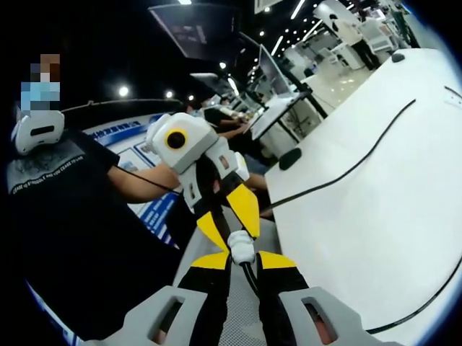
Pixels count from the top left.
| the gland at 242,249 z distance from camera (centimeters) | 11.1 |
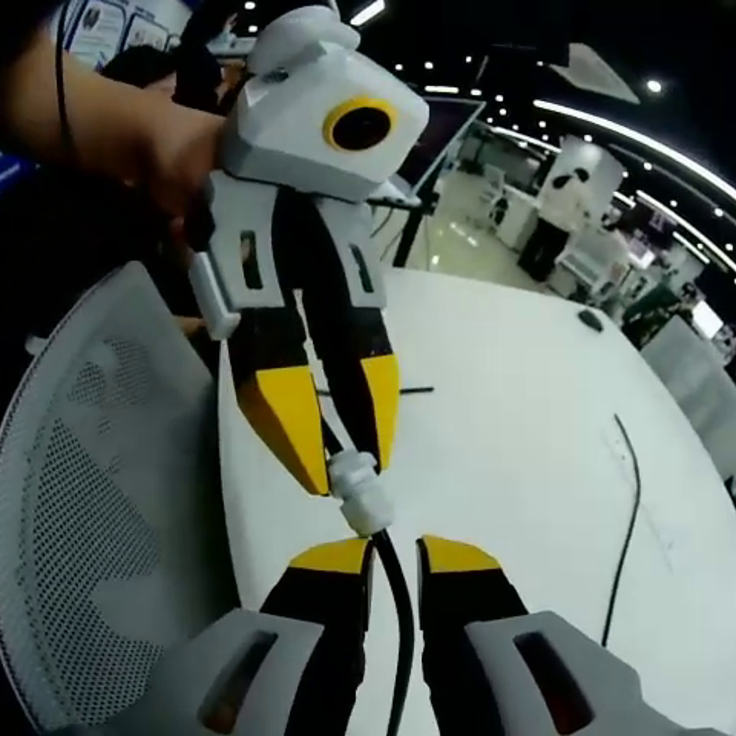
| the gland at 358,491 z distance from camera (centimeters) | 11.1 |
